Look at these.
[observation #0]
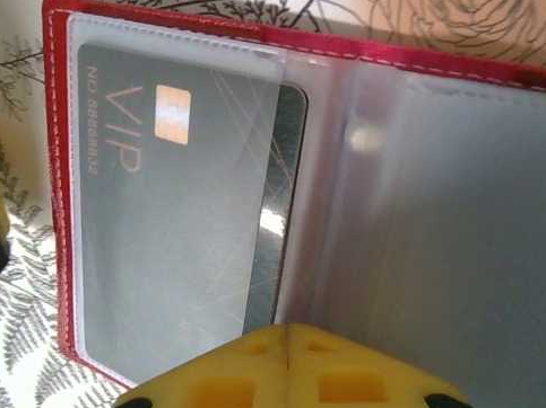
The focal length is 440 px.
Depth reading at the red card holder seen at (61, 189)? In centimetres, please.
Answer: It's 12.2cm away.
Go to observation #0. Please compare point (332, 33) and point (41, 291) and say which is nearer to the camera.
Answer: It looks like point (332, 33) is nearer.
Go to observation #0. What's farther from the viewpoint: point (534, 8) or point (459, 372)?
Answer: Point (459, 372) is deeper.
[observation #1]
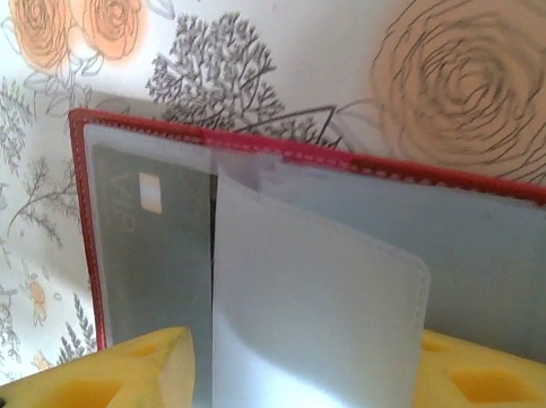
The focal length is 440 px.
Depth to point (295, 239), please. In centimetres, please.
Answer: Looks like 8.6cm.
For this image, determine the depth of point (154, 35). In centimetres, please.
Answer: Estimated at 12.2cm.
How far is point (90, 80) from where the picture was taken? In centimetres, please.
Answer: Its depth is about 14.5cm.
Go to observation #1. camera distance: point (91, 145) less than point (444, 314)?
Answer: No
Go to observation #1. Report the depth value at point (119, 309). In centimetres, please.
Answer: It's 16.1cm away.
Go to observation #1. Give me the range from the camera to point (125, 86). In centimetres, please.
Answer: Maybe 13.5cm.
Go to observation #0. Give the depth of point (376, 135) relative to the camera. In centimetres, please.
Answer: Depth: 7.7cm.
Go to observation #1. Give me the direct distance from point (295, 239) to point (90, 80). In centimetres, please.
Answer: Approximately 10.0cm.
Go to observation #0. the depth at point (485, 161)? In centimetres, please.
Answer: 7.0cm from the camera.
